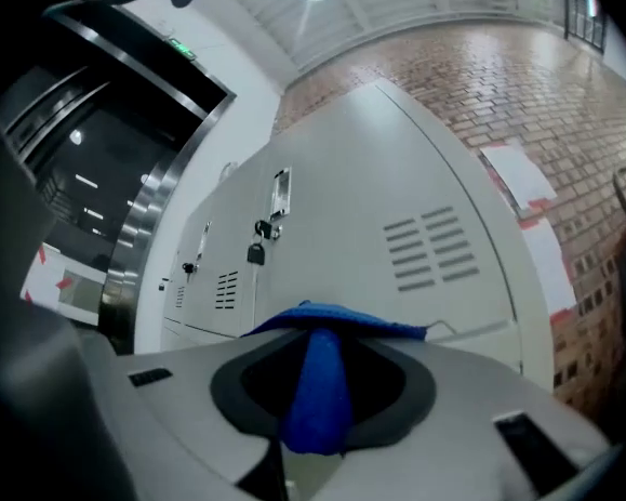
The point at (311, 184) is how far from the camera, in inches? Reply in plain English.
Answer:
Depth: 8.6 in.
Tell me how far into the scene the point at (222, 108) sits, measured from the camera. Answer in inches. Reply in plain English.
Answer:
Close to 38.0 in.
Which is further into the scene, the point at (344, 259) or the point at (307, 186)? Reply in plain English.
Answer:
The point at (307, 186), I'd say.
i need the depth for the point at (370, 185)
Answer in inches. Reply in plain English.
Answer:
Close to 6.5 in.
